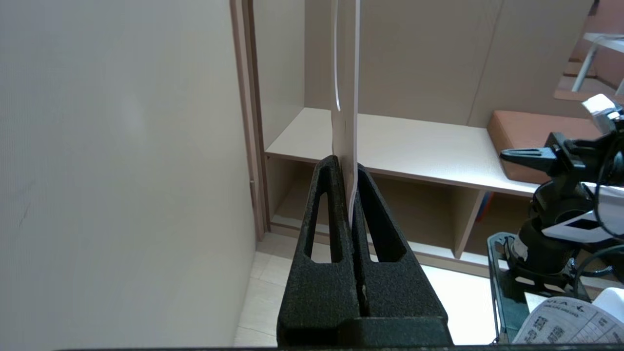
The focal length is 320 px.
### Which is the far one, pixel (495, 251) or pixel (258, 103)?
pixel (258, 103)

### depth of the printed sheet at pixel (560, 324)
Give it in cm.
33.0

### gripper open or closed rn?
Closed or nearly closed, on a thin flat piece

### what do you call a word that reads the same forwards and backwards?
A palindrome

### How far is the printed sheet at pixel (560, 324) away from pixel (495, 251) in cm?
32.0

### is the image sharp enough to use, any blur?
Mostly sharp, small label text is hard to read

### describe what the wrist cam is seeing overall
Indoor view with a large pale panel filling the left side and a low shelf unit with a white top and open compartments behind. Black gripper fingers are in the foreground with a thin, flat, pale piece rising up from between them. On the right there's a black and white robot arm with cables, a brownish-pink padded block and a white label with printed codes.

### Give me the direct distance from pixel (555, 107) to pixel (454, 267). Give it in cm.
78.6

